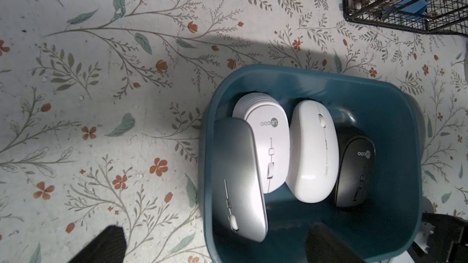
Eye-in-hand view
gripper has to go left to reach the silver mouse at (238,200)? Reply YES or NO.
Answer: NO
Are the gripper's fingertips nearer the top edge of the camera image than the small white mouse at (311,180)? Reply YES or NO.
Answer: NO
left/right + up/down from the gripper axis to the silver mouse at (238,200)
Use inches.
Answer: 0.9 inches right / 2.2 inches down
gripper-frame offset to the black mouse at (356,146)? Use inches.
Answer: 6.6 inches right / 2.0 inches down / 5.5 inches forward
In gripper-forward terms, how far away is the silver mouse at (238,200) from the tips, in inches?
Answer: 2.7 inches
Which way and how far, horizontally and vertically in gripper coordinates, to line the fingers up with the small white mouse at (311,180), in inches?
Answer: 4.1 inches right / 2.7 inches down
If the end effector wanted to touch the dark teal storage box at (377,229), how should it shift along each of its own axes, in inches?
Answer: 7.1 inches right / 4.6 inches down / 3.5 inches forward
